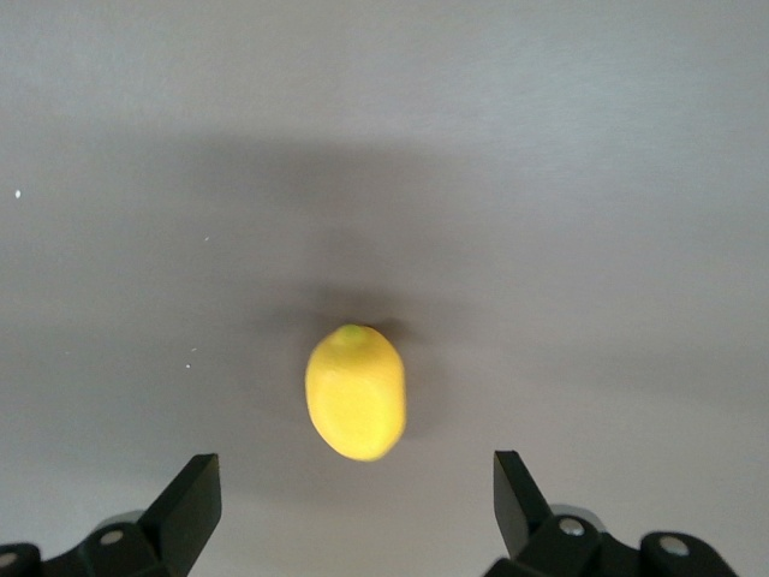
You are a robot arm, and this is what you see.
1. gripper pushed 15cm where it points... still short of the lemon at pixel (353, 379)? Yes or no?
No
